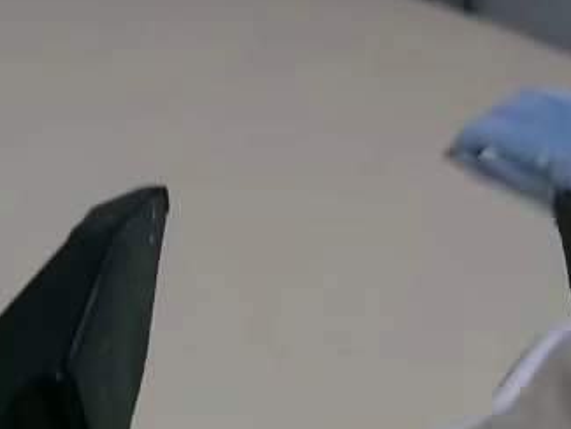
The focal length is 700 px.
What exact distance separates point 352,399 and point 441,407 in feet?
0.15

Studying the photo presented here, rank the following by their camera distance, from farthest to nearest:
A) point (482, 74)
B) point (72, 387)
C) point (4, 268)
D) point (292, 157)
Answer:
1. point (482, 74)
2. point (292, 157)
3. point (4, 268)
4. point (72, 387)

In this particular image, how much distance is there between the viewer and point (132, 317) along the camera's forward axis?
10.3 centimetres

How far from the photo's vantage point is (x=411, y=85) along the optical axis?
68.5 centimetres

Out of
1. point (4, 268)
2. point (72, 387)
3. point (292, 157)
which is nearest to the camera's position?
point (72, 387)

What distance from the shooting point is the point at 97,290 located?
0.287 feet

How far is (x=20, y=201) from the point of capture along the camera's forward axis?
1.467 ft

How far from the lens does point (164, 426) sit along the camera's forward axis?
324 millimetres

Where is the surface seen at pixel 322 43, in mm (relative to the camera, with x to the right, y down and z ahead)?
(41, -190, 754)

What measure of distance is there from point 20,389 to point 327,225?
1.298ft

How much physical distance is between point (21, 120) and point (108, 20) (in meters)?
0.24

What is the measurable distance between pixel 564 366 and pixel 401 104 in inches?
12.67

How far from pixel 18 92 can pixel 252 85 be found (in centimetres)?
20.3

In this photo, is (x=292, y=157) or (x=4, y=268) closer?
(x=4, y=268)

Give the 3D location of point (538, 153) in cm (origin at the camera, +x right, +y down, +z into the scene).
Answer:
(18.5, -4.5, 50.3)

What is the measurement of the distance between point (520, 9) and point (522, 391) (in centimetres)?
238.5

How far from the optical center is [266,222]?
46.1cm

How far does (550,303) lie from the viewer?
0.43 meters

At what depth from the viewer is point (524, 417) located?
0.35m

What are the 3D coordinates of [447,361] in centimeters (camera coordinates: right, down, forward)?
(8.6, 7.7, 37.7)

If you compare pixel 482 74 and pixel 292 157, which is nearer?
pixel 292 157

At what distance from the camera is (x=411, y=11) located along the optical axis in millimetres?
901

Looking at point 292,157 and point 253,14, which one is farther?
point 253,14
